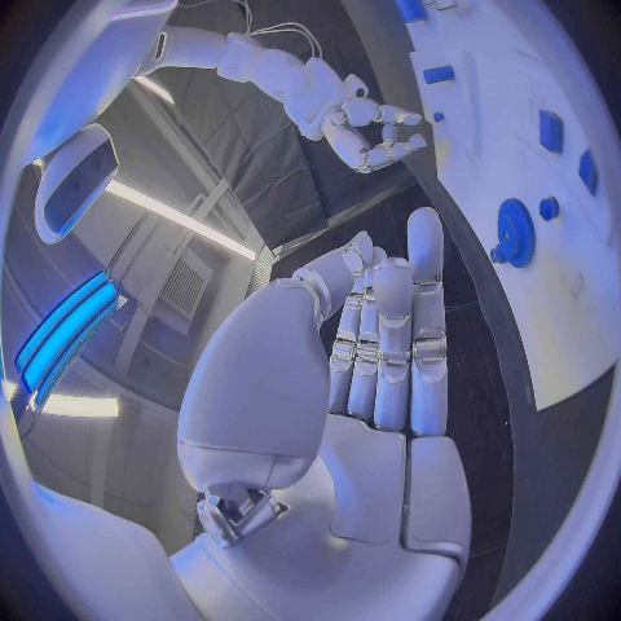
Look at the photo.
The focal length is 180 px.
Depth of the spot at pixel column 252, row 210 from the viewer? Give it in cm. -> Roughly 124.8 centimeters from the viewpoint.
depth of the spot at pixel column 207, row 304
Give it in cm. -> Somewhere near 179.8 centimeters.
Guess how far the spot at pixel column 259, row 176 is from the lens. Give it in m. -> Looks like 1.090 meters.
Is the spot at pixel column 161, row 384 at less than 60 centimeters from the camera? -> no
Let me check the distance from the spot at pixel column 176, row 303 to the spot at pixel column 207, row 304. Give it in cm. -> I get 36.3 centimeters.
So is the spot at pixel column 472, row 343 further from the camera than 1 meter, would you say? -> no
